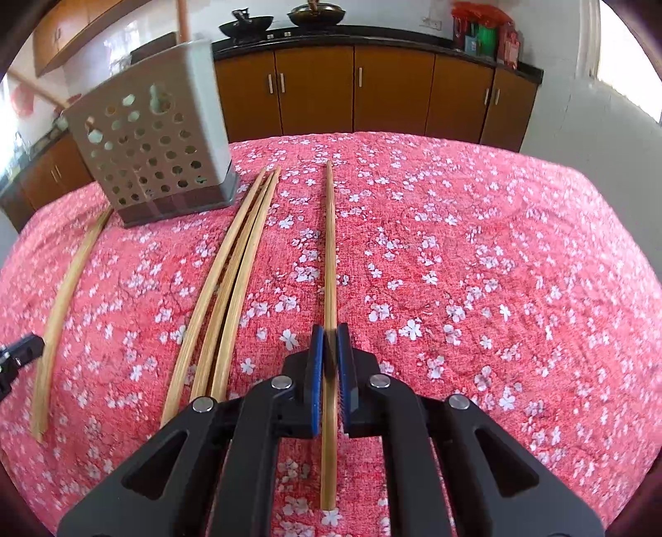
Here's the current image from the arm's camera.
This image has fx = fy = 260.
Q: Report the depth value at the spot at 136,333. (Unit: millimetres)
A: Approx. 126 millimetres.
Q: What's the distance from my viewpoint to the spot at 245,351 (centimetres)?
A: Approx. 12.5 centimetres.
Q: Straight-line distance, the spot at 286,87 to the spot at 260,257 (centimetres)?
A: Approx. 125.2 centimetres.
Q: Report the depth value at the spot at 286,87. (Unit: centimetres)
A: Approx. 102.7 centimetres.
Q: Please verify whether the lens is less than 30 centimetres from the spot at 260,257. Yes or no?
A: Yes.
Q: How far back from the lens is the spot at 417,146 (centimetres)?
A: Approx. 27.6 centimetres.
